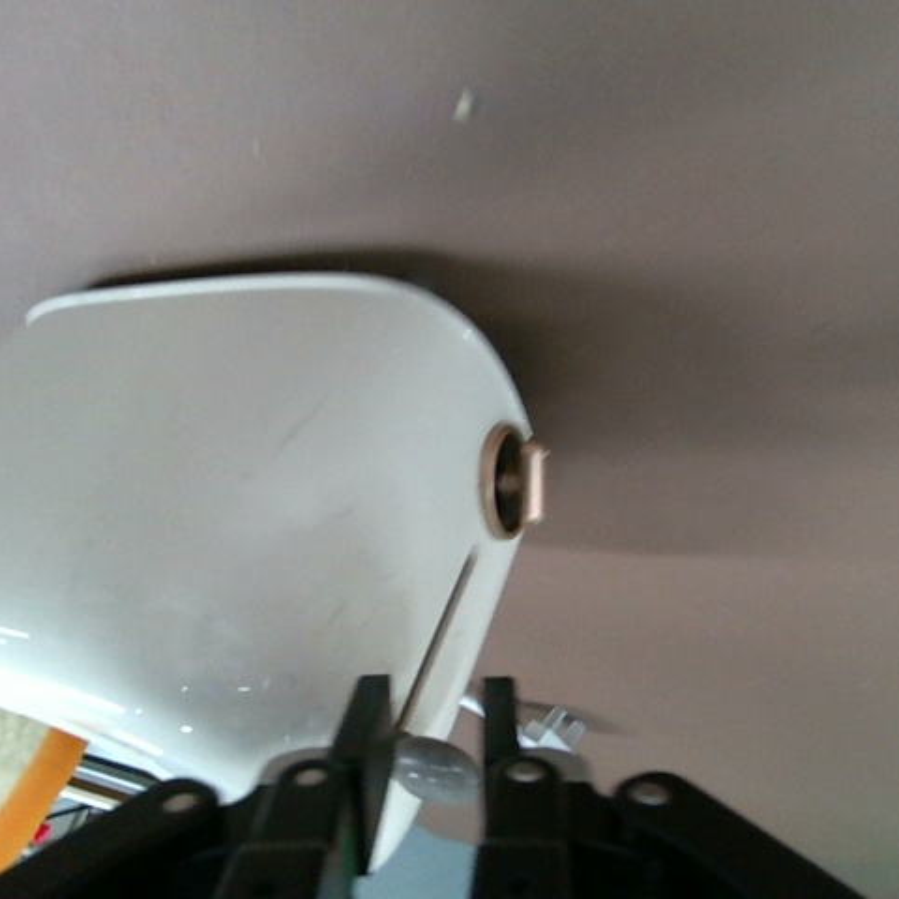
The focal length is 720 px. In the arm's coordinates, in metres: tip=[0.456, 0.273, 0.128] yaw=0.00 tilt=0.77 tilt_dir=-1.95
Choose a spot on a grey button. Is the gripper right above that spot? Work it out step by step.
Grey button: at (435, 768)
Going straight down, the gripper lands at: (591, 324)
Gap right in the image ≈ -0.001 m
Gap up in the image ≈ -0.028 m
Image right, in the arm's axes = (cos(yaw), sin(yaw)) = (cos(0.00), sin(0.00)) = (1.000, 0.000)
Image up, in the arm's axes = (-sin(yaw), cos(yaw)) = (0.000, 1.000)
Move = gap right × image right + gap up × image up = -0.001 × (1.000, 0.000) + (-0.028) × (0.000, 1.000) = (-0.001, -0.028) m
Goal = tip + move = (0.456, 0.273) + (-0.001, -0.028) = (0.455, 0.245) m
Distance to move = √((-0.001)² + (-0.028)²) = 0.028 m
Lined up (within 0.02 m)? 0.028 ≥ 0.02, so no
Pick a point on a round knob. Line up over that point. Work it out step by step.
Round knob: at (515, 482)
Going straight down, the gripper lands at: (591, 324)
Gap right in the image ≈ -0.012 m
Gap up in the image ≈ -0.038 m
Image right, in the arm's axes = (cos(yaw), sin(yaw)) = (cos(0.00), sin(0.00)) = (1.000, 0.000)
Image up, in the arm's axes = (-sin(yaw), cos(yaw)) = (0.000, 1.000)
Move = gap right × image right + gap up × image up = -0.012 × (1.000, 0.000) + (-0.038) × (0.000, 1.000) = (-0.012, -0.038) m
Goal = tip + move = (0.456, 0.273) + (-0.012, -0.038) = (0.444, 0.235) m
Distance to move = √((-0.012)² + (-0.038)²) = 0.040 m
Lined up before moving (within 0.02 m)? 0.040 ≥ 0.02, so no
